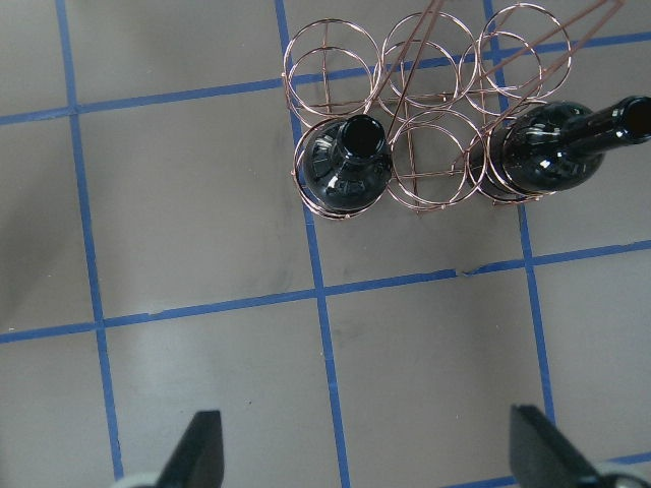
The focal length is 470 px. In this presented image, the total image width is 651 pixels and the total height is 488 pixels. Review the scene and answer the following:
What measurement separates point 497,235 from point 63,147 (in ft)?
1.616

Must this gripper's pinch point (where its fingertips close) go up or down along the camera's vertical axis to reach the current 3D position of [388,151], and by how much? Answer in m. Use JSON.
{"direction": "up", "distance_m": 0.130}

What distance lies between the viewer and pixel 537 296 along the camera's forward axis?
52.9 centimetres

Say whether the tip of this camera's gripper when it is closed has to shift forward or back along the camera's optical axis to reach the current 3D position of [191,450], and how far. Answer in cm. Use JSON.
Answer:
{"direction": "back", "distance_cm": 4.1}

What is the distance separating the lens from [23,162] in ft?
1.690

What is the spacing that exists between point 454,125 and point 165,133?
32.3 centimetres

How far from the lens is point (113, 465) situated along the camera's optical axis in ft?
1.676

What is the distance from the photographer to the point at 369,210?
20.69 inches

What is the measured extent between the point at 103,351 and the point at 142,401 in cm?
7.0

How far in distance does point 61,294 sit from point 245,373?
219 mm

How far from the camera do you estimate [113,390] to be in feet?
1.682

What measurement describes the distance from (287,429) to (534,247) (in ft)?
1.125

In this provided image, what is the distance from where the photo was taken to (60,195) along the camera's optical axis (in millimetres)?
516

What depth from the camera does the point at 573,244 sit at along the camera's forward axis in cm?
53.2

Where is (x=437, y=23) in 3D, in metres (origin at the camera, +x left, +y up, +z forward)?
(-0.121, 0.247, 0.534)

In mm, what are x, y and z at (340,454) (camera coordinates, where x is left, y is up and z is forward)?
(-10, -236, 519)

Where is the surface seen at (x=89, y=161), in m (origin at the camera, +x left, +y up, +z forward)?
(0.267, 0.088, 0.517)

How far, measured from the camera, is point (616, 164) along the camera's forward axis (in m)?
0.534

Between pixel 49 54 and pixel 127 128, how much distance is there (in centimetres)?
12.1

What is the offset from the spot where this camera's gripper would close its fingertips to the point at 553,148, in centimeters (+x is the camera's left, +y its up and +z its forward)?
(-15.8, 13.0, 19.7)

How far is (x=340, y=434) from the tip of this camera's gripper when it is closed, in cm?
39.1

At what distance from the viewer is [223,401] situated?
51.6 cm
